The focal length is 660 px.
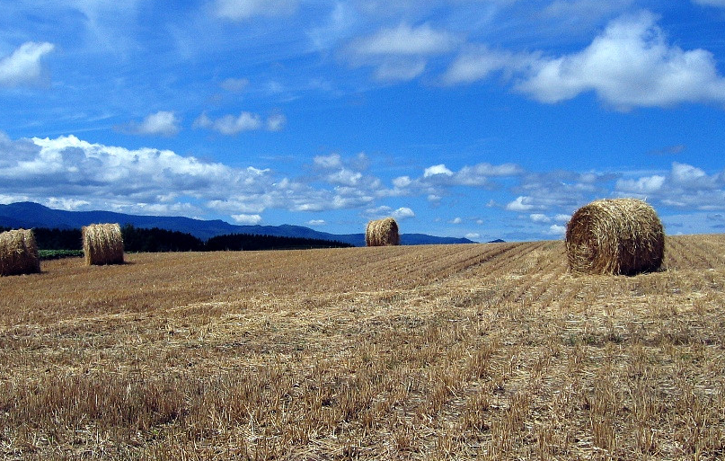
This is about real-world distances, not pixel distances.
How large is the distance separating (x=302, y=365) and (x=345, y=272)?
40.7ft

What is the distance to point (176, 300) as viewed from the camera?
13.7m

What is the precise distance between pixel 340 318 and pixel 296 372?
364cm

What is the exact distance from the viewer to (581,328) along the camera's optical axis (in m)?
9.17

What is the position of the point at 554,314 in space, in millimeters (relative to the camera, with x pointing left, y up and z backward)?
(-3046, -1326, -10404)

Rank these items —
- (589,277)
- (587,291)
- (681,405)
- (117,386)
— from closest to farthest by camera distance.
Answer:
(681,405) → (117,386) → (587,291) → (589,277)

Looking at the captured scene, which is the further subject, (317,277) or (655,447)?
(317,277)

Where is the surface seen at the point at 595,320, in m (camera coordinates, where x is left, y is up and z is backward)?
(-3.48, -1.35, -9.83)

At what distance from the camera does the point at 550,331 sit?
895 cm

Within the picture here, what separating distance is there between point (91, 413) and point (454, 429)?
309 cm

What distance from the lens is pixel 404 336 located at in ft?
29.2

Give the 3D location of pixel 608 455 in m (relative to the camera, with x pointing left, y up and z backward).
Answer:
(-1.66, -1.52, -4.42)

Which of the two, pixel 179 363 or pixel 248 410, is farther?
pixel 179 363

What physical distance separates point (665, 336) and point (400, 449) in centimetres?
503

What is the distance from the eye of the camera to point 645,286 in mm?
13607

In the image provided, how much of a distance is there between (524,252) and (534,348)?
1912cm

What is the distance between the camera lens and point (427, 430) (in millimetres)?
5016

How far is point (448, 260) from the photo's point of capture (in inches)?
903

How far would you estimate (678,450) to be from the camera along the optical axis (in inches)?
174

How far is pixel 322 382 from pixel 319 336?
2.71 meters

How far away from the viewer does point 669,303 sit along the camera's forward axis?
1099 cm

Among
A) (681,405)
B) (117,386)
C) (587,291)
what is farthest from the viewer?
(587,291)

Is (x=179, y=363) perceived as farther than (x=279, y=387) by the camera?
Yes
